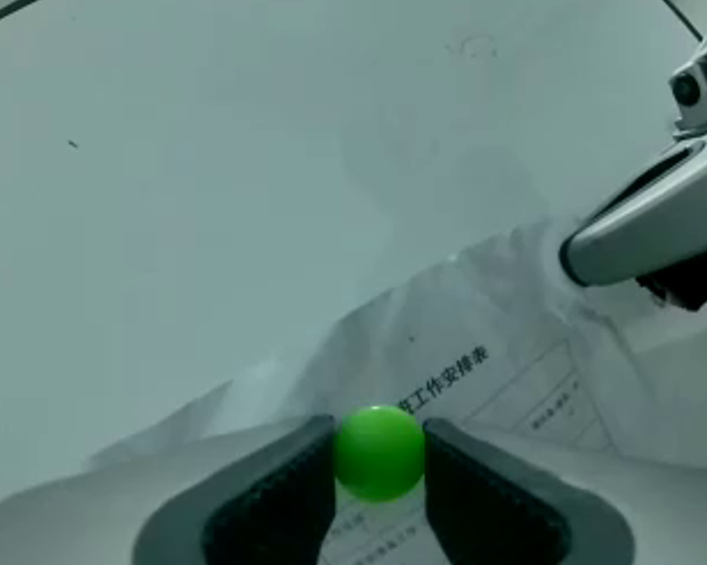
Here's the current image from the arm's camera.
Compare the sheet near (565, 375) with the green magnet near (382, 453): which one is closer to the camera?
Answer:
green magnet
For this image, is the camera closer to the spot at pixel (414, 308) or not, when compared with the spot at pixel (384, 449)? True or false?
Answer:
False.
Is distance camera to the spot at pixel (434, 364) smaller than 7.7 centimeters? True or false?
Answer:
False.
